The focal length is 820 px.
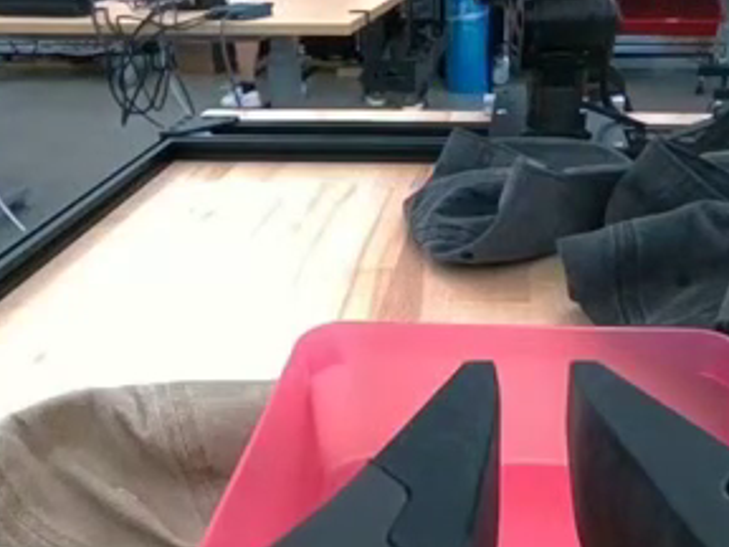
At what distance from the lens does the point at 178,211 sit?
27.58 inches

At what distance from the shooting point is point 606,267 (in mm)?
474

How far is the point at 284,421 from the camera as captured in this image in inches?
12.55

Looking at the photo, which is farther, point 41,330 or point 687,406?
point 41,330

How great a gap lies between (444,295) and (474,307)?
26 mm

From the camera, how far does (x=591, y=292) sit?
1.578ft

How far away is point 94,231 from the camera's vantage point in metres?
0.669

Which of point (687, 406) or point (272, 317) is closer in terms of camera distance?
point (687, 406)

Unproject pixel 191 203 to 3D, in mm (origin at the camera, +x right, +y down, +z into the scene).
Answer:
(-143, -59, 711)

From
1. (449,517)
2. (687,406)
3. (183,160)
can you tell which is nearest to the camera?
(449,517)

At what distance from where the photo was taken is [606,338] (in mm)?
336

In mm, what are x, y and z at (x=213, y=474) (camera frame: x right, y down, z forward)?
(-62, 84, 355)

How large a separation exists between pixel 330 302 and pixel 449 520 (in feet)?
1.560

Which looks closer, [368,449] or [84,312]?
[368,449]

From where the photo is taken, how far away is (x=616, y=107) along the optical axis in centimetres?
77.7

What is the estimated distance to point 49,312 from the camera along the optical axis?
54.9cm

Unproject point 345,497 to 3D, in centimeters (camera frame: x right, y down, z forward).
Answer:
(-0.1, 1.9, 7.1)

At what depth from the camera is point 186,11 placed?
2364 mm

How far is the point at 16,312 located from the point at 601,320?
0.370m

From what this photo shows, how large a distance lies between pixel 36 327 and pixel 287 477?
279 millimetres

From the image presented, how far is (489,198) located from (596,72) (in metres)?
0.209

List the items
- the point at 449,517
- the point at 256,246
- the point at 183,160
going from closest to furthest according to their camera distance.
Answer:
1. the point at 449,517
2. the point at 256,246
3. the point at 183,160

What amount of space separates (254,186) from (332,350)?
0.402 meters
